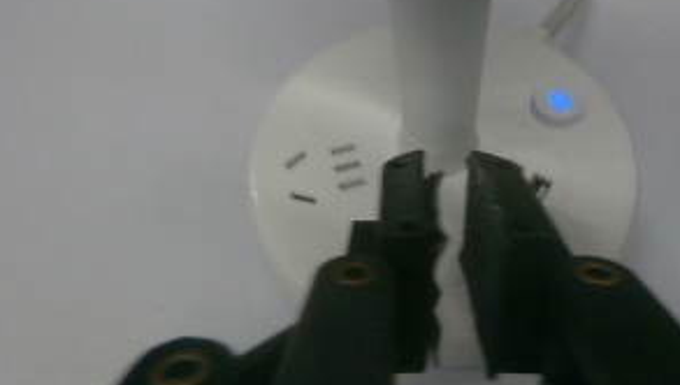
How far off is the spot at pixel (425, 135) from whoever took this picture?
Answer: Estimated at 12.7 centimeters.
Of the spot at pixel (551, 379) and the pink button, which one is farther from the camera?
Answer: I'd need a view that shows the pink button, and this one doesn't.
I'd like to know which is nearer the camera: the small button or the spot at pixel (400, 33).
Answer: The nearer one is the spot at pixel (400, 33).
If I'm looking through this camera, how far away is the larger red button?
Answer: I can't see the larger red button here.
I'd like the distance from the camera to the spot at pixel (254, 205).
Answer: Its depth is about 14.9 centimeters.
